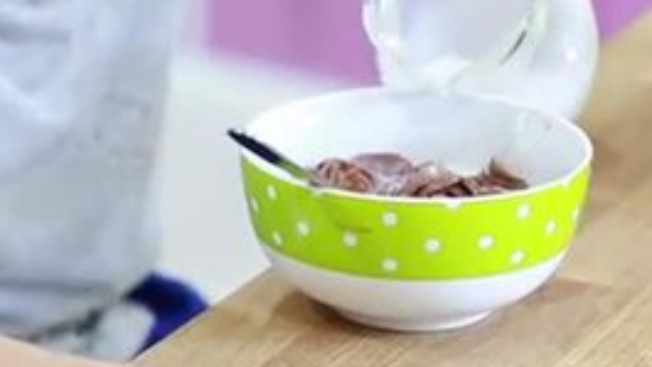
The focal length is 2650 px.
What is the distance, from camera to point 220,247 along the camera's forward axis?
7.23 feet

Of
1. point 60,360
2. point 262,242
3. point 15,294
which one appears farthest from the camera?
point 15,294

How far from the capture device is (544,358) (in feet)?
3.52

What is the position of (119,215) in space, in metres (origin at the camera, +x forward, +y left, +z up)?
(1.43, 0.11, -0.02)

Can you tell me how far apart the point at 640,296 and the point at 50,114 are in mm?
372

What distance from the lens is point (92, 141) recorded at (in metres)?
1.40

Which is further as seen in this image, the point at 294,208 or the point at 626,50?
the point at 626,50

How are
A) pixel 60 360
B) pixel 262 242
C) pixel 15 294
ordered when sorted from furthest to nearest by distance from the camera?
pixel 15 294, pixel 262 242, pixel 60 360

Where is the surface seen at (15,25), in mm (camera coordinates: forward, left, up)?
(1322, 154, 78)

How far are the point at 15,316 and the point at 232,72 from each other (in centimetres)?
120

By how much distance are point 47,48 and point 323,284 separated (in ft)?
1.07

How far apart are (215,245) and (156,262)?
725 millimetres

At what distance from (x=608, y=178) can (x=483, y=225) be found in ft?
0.68

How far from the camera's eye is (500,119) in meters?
1.19

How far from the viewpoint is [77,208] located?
4.59 ft

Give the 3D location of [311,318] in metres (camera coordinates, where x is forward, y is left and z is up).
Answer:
(1.11, 0.01, -0.06)

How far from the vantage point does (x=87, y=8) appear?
4.56 ft

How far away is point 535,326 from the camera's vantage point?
110 centimetres

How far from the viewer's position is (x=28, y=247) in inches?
53.8

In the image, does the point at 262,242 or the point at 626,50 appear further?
the point at 626,50

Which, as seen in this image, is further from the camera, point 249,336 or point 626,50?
point 626,50

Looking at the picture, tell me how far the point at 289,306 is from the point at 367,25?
0.20m

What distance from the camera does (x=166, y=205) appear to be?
2.23 metres
